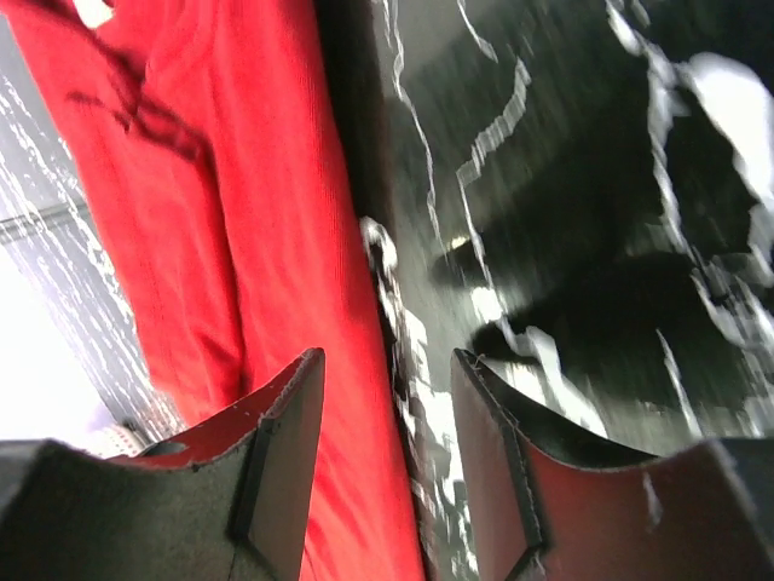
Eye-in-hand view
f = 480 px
(1) Relative to the gripper, is the red cloth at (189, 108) on the left?
Solution: yes
